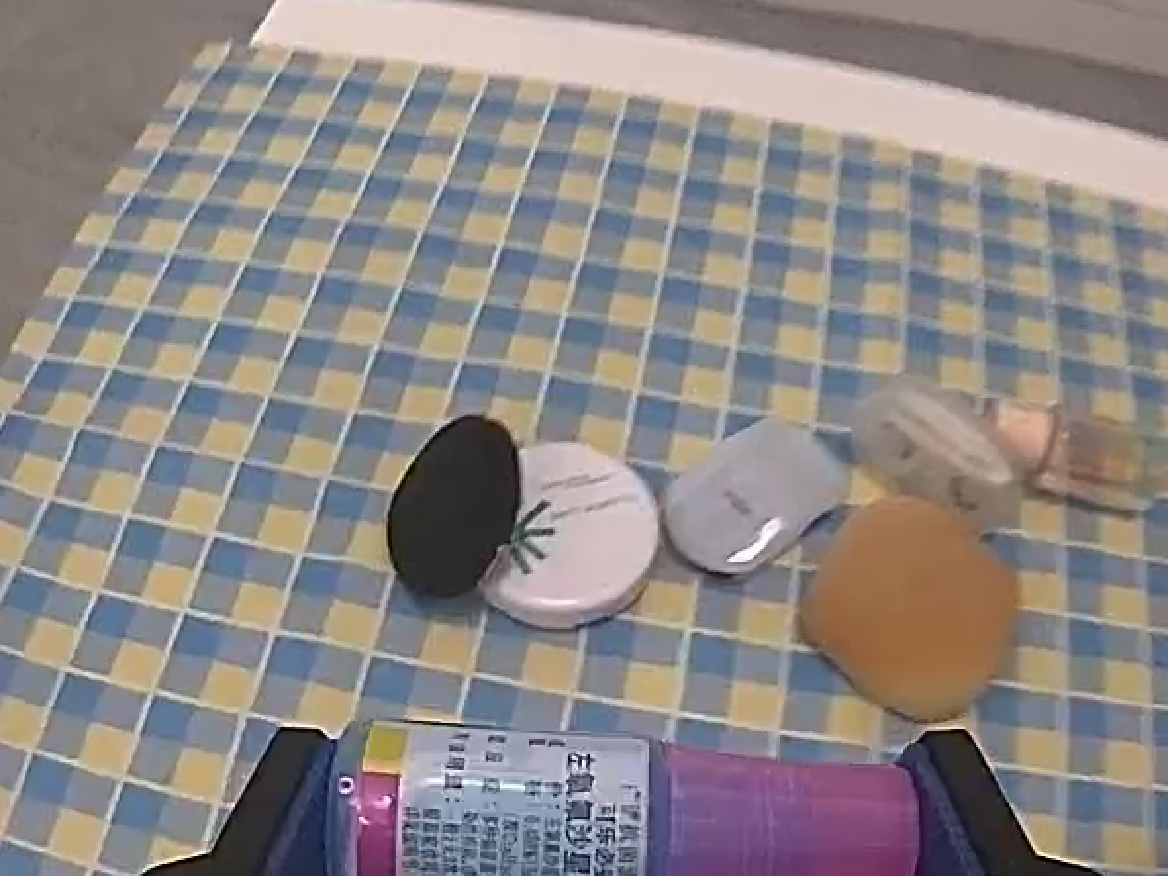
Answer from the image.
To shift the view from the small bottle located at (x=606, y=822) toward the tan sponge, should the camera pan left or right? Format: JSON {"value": "right"}
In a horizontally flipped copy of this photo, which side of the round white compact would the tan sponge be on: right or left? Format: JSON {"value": "left"}
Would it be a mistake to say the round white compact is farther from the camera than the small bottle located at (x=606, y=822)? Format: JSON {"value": "no"}
